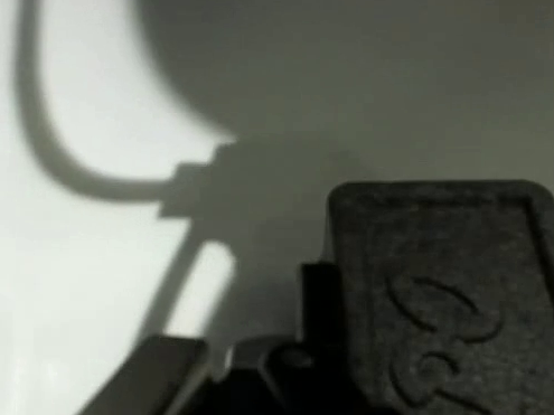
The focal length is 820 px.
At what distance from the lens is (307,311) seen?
14.0 centimetres

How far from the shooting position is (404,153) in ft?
0.97

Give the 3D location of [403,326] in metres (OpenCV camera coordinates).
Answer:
(0.023, 0.021, 0.146)

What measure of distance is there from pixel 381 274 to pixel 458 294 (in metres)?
0.01

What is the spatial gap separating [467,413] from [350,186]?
55mm

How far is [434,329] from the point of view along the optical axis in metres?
0.14

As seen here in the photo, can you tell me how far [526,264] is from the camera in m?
0.16

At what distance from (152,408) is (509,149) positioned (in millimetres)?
231

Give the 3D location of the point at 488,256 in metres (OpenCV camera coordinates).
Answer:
(0.041, 0.010, 0.157)

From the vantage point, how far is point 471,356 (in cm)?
14.1

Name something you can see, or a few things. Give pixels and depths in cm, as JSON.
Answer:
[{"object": "dark-grey speckled rectangular block", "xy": [449, 342], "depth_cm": 14.3}]

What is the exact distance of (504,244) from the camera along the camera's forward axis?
0.16 metres

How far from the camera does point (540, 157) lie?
306mm

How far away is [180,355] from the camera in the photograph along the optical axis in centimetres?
12.0
